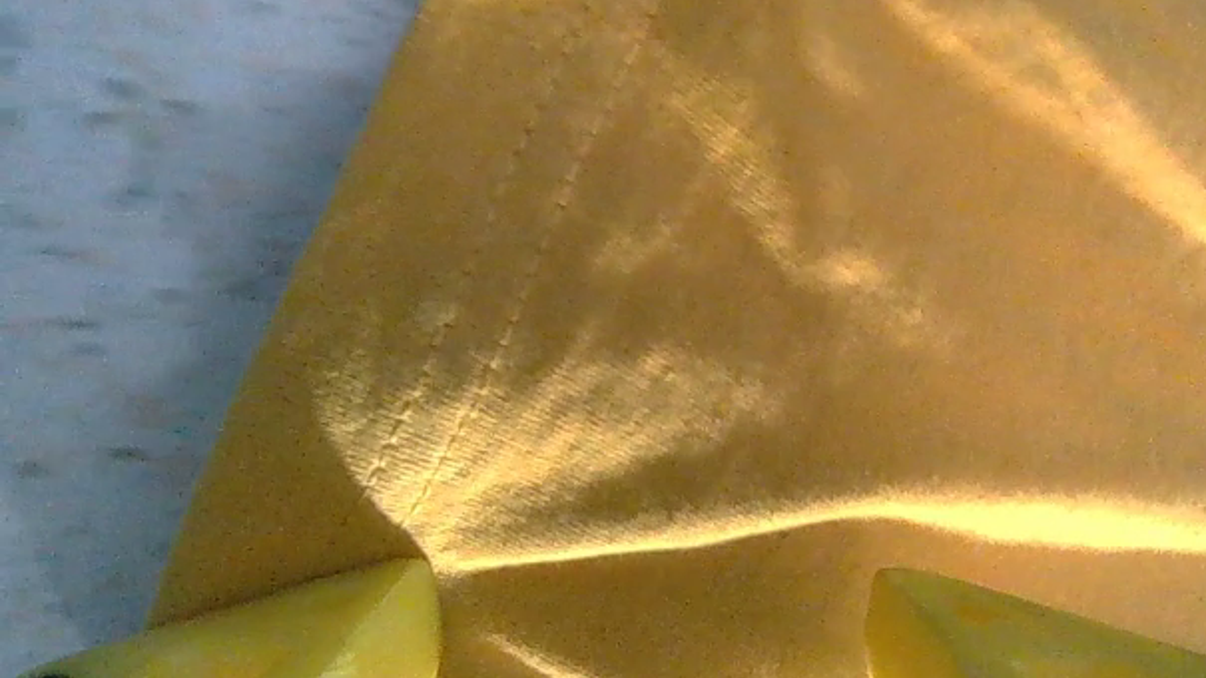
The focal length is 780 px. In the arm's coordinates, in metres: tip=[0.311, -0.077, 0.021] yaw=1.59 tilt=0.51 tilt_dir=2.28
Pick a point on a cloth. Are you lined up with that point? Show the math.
Cloth: pixel (794, 234)
Where the gripper would land: (622, 575)
Error right in the image ≈ 0.024 m
Error up in the image ≈ 0.045 m
Image right, in the arm's axes = (cos(yaw), sin(yaw)) = (cos(1.59), sin(1.59)) = (-0.019, 1.000)
Image up, in the arm's axes = (-sin(yaw), cos(yaw)) = (-1.000, -0.019)
Move = error right × image right + error up × image up = 0.024 × (-0.019, 1.000) + 0.045 × (-1.000, -0.019) = (-0.045, 0.023) m
Target = tip + move = (0.311, -0.077) + (-0.045, 0.023) = (0.266, -0.054) m
Distance to move = √((-0.045)² + 0.023²) = 0.051 m
Lined up (within 0.02 m)? 0.051 ≥ 0.02, so no
